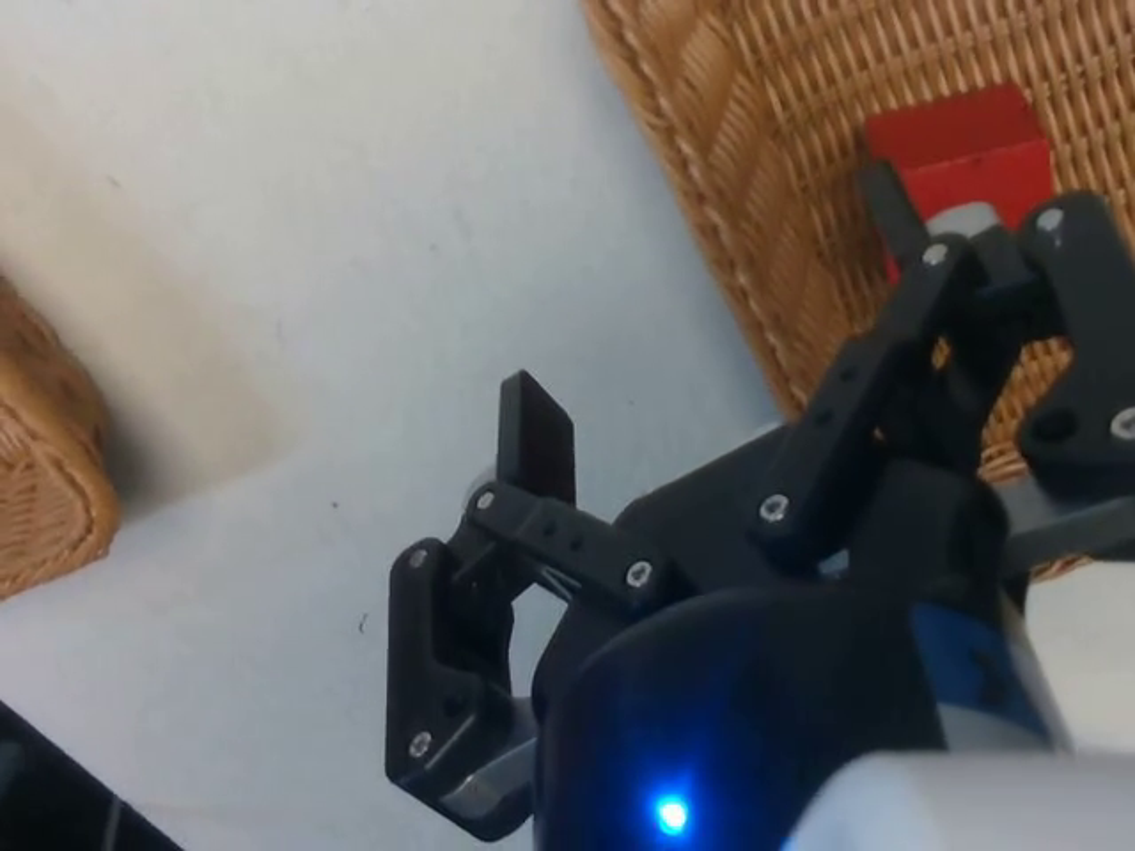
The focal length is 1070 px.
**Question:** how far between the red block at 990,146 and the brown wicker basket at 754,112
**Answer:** 7.7cm

